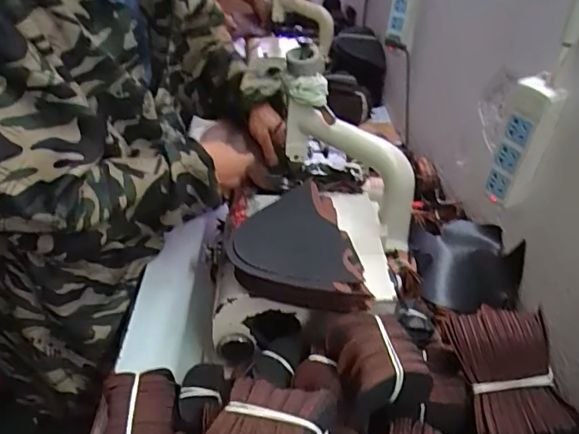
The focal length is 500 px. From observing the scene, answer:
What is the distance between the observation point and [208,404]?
56.9 centimetres

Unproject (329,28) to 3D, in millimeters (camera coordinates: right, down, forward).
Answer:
(129, -608, 1597)

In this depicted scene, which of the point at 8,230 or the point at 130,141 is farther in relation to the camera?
the point at 130,141

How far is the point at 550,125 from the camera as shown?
1.962ft

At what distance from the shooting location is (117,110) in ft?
2.215

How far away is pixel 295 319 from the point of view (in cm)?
62.4

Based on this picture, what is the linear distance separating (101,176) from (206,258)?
24.9 centimetres

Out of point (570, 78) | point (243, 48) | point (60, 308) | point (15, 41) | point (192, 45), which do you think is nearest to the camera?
point (15, 41)

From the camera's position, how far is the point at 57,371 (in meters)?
0.854

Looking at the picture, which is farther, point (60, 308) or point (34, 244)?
point (60, 308)

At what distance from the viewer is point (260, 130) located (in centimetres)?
82.2

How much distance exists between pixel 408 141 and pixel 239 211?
0.621m

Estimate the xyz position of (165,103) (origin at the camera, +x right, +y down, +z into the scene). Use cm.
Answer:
(-20.1, -18.5, 81.7)

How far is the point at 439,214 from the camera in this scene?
2.889 feet

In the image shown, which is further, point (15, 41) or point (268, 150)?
point (268, 150)

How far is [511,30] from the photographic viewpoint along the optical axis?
1.004m

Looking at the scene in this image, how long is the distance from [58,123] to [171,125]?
24.8cm

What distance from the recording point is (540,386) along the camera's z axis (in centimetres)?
49.8

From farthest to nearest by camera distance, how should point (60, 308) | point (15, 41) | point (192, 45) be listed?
point (192, 45), point (60, 308), point (15, 41)

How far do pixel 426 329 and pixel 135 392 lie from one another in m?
0.353

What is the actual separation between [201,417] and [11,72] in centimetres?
42.0

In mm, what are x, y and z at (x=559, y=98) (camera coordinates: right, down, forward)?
(322, -142, 585)

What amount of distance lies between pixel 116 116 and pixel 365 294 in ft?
1.343
